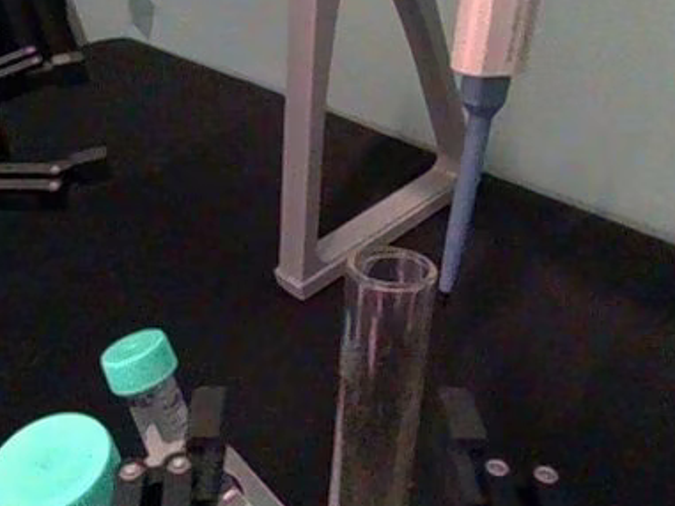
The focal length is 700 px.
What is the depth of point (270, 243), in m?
0.460
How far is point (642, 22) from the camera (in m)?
0.362
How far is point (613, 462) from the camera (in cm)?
29.3
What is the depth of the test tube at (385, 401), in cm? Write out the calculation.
Actual span ≈ 1.8 cm
Endpoints: (337, 397), (420, 404)
Span in pixels = √((420 - 337)² + (404 - 397)²) = 83 px
Depth = focal length × actual span / span in pixels = 700 × 1.8 / 83 = 15.2 cm
